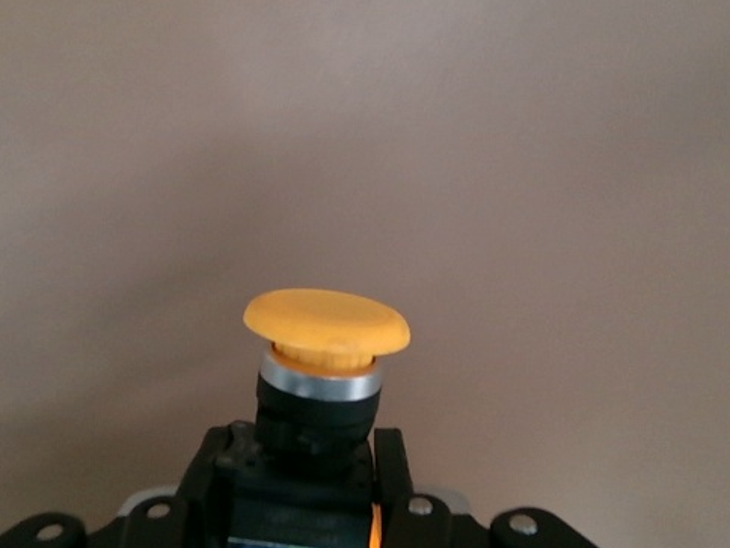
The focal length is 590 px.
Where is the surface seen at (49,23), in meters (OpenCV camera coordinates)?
(-0.224, -0.177, 0.394)

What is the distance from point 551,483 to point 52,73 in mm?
540

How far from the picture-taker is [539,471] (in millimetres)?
544

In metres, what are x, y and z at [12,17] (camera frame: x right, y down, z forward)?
(-0.248, -0.181, 0.390)

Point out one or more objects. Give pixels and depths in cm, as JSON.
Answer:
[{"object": "button", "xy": [325, 328], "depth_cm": 14.4}]

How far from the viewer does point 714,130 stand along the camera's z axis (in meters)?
0.463

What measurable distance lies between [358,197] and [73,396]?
288 mm

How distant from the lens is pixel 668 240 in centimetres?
48.8

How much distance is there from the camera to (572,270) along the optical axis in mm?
488

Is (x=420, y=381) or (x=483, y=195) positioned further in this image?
(x=420, y=381)

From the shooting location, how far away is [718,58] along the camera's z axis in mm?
446

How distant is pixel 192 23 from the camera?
0.403m

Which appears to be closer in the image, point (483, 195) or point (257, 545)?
point (257, 545)

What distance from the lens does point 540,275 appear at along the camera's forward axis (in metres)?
0.486

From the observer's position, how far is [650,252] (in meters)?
0.490

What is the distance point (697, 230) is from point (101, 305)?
48.9 cm

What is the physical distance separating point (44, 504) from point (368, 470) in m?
0.481

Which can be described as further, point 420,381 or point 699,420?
point 699,420
